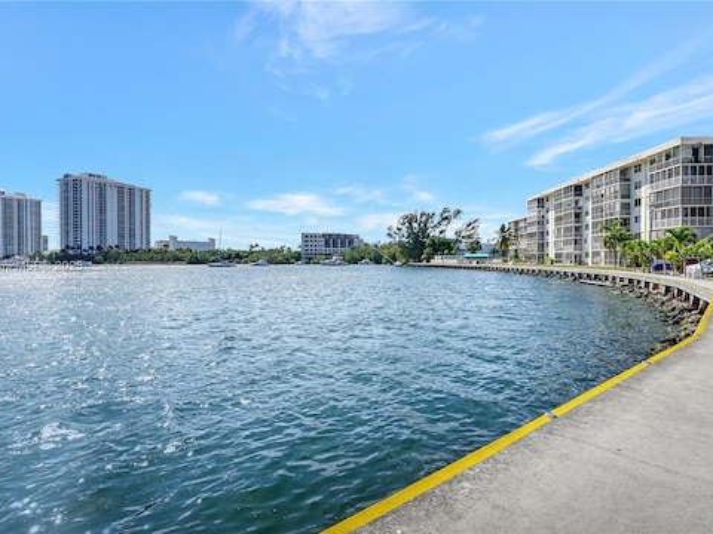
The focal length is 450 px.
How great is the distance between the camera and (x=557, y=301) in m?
33.6

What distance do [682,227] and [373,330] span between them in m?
43.7

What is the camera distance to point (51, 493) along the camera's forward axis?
6677 mm

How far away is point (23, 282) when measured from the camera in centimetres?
6787

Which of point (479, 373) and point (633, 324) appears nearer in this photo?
point (479, 373)

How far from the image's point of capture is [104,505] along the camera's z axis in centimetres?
630

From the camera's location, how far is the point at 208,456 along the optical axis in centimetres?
776

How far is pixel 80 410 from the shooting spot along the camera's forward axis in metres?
10.4

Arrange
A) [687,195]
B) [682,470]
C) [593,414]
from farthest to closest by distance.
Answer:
1. [687,195]
2. [593,414]
3. [682,470]

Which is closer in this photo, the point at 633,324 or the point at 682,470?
the point at 682,470

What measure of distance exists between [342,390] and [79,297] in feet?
132

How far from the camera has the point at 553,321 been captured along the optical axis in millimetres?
23905

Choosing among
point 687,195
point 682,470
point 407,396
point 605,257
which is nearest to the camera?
point 682,470

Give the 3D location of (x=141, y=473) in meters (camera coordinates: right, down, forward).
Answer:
(-3.40, 3.29, 7.18)

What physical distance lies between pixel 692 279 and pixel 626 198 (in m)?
35.6

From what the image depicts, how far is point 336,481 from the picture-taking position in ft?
22.0

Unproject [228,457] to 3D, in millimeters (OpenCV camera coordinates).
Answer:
(-2186, 3260, 7681)

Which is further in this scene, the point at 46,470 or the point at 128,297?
the point at 128,297

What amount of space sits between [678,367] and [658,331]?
14.1m

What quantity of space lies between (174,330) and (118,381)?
10014 millimetres

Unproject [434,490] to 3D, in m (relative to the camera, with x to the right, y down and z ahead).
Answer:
(0.75, 2.14, 4.25)

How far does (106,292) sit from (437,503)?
51415 mm

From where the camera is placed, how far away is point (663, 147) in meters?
55.6
